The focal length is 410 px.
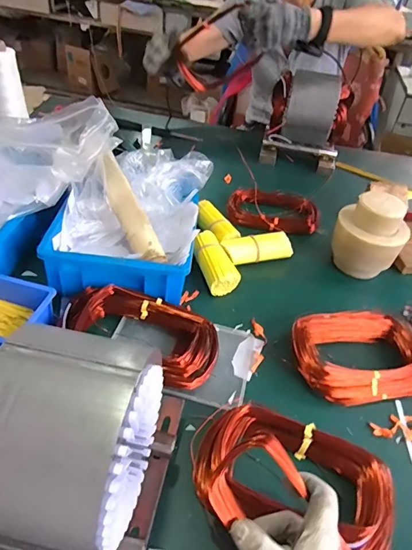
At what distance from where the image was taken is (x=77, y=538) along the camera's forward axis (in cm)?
24.4

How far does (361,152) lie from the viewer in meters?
1.092

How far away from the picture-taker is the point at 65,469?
9.63 inches

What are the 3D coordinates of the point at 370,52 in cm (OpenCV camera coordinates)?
(54.7, -74.0, 135.2)

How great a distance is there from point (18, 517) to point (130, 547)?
0.122 meters

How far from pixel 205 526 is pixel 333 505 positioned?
0.127 metres

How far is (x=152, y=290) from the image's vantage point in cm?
56.1

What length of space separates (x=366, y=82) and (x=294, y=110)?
720mm

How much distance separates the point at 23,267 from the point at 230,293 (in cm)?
32.3

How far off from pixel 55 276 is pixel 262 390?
0.313m

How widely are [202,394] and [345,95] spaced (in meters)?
0.770

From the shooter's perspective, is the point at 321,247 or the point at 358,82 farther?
the point at 358,82

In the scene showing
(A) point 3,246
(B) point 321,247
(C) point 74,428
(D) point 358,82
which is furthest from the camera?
(D) point 358,82

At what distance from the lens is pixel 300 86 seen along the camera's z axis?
0.907 m

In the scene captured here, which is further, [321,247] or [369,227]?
[321,247]

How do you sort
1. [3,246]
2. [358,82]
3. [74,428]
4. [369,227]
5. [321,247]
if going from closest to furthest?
1. [74,428]
2. [3,246]
3. [369,227]
4. [321,247]
5. [358,82]

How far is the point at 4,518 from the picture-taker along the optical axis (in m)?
0.244

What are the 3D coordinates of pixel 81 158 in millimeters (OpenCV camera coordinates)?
(-188, -176, 611)

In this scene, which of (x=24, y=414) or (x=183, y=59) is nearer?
(x=24, y=414)

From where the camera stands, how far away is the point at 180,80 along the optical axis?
0.974 meters

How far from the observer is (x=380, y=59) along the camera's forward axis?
136.8 cm

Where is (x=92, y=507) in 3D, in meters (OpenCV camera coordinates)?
(-0.068, 0.139, 0.243)

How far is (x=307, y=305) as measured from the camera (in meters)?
0.655
